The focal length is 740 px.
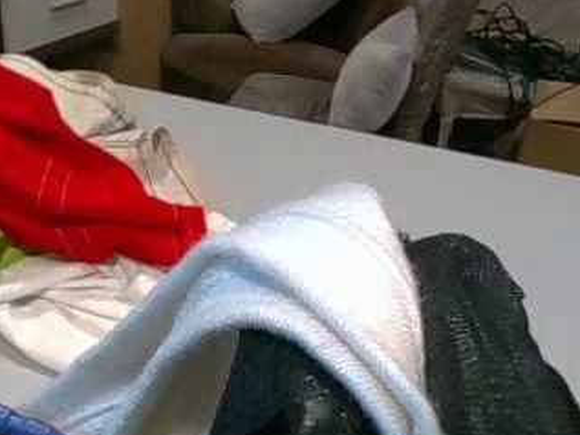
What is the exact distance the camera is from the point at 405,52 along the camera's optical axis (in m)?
1.455

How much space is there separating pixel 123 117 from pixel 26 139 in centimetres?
24.6

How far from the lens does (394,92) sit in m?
1.465

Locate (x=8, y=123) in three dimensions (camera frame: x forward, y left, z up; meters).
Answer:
(0.519, 0.198, 0.066)

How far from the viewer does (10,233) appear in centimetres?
47.9

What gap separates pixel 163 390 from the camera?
0.082 metres

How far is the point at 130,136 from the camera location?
68.2 cm

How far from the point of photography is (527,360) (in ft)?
0.210

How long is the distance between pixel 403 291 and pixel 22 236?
44.7cm

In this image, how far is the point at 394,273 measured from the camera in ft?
0.240

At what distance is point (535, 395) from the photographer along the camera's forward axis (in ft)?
0.199

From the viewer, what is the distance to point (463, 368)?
0.207 feet

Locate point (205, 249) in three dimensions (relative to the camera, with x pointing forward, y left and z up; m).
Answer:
(0.083, 0.009, -0.004)

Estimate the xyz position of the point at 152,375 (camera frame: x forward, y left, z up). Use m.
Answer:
(0.081, 0.015, -0.017)
